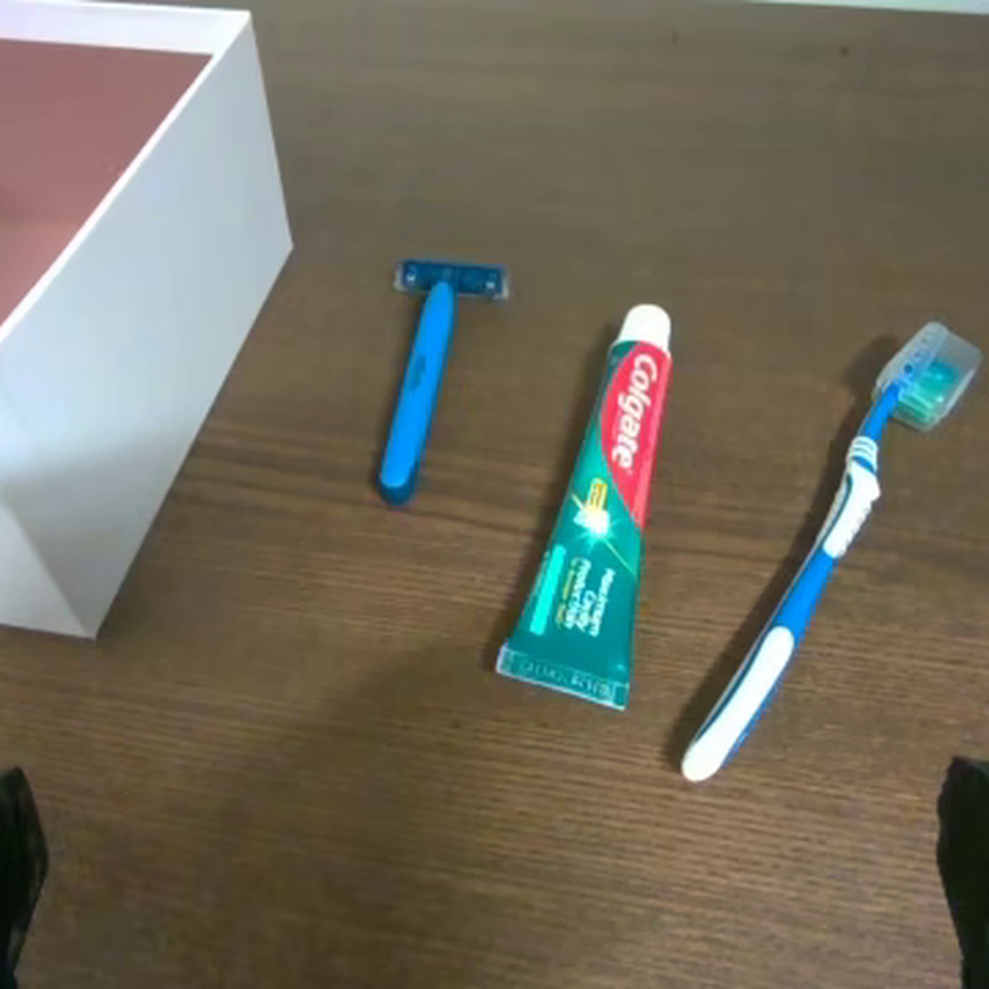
Operator: Hey, if the robot just pushed the gripper straight forward, would it end up more than 2 cm off from the blue razor at (449, 278)?
Robot: nope
Operator: Can you confirm whether the toothbrush at (929, 372) is to the right of the gripper?
Robot: yep
Operator: Across the image, toward the toothbrush at (929, 372), which way does the toothpaste tube at (570, 646) need to go? Left or right?
Robot: right
Operator: Toward the toothbrush at (929, 372) in the image: is the toothpaste tube at (570, 646) moved up or down?
Robot: up
